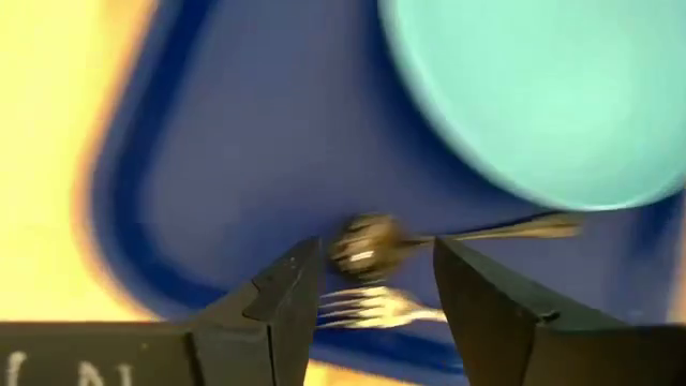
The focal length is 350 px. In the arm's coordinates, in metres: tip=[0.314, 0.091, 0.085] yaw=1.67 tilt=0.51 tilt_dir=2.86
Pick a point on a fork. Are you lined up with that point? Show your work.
Fork: at (368, 307)
Where the gripper would land: (334, 250)
Offset right in the image ≈ 0.021 m
Offset up in the image ≈ -0.032 m
Image right, in the arm's axes = (cos(yaw), sin(yaw)) = (cos(1.67), sin(1.67)) = (-0.099, 0.995)
Image up, in the arm's axes = (-sin(yaw), cos(yaw)) = (-0.995, -0.099)
Move = offset right · image right + offset up · image up = 0.021 · (-0.099, 0.995) + (-0.032) · (-0.995, -0.099) = (0.030, 0.024) m
Target = tip + move = (0.314, 0.091) + (0.030, 0.024) = (0.344, 0.115) m
Length of the move = √(0.030² + 0.024²) = 0.038 m
Lined up (within 0.02 m)? 0.038 ≥ 0.02, so no
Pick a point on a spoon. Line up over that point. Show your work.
Spoon: at (372, 246)
Where the gripper would land: (334, 250)
Offset right in the image ≈ 0.020 m
Offset up in the image ≈ 0.002 m
Image right, in the arm's axes = (cos(yaw), sin(yaw)) = (cos(1.67), sin(1.67)) = (-0.099, 0.995)
Image up, in the arm's axes = (-sin(yaw), cos(yaw)) = (-0.995, -0.099)
Move = offset right · image right + offset up · image up = 0.020 · (-0.099, 0.995) + 0.002 · (-0.995, -0.099) = (-0.004, 0.020) m
Target = tip + move = (0.314, 0.091) + (-0.004, 0.020) = (0.310, 0.111) m
Length of the move = √((-0.004)² + 0.020²) = 0.02040 m
Lined up before moving (within 0.02 m)? 0.02040 ≥ 0.02, so no
